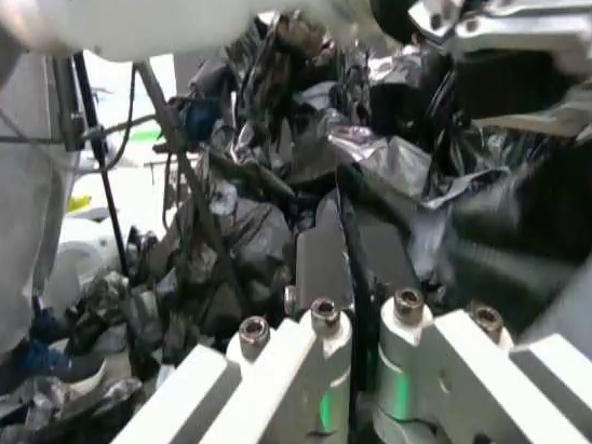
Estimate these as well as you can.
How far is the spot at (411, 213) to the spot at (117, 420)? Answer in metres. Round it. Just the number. 0.59
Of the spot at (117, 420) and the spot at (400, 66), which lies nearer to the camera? spot at (117, 420)
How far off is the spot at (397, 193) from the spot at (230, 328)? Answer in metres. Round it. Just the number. 0.39
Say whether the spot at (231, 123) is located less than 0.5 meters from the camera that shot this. No.
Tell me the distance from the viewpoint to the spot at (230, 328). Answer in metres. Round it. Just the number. 0.72
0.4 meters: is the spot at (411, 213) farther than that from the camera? Yes.
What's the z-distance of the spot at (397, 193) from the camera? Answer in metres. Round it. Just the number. 0.65
